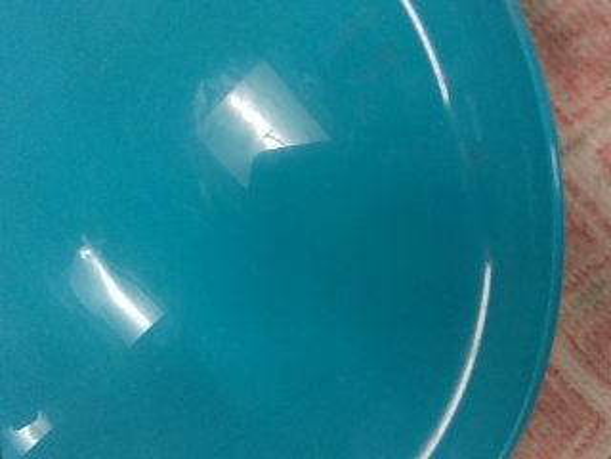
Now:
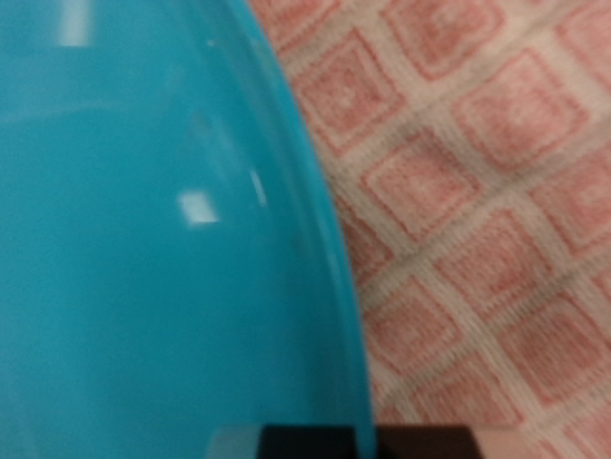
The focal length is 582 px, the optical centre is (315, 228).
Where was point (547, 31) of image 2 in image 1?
out of view
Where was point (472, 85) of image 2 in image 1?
out of view
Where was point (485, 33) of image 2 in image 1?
out of view
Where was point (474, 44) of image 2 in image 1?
out of view
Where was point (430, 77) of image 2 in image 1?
out of view
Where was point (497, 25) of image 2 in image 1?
out of view
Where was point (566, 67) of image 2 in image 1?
out of view
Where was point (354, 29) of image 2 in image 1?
out of view
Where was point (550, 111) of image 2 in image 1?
out of view
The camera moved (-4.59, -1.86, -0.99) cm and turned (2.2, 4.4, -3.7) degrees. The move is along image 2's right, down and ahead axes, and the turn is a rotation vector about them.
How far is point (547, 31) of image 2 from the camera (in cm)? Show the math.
In image 1: out of view, so can't triangulate
Estimated depth ≈ 10.2 cm
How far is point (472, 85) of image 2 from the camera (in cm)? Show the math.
In image 1: out of view, so can't triangulate
Estimated depth ≈ 10.8 cm
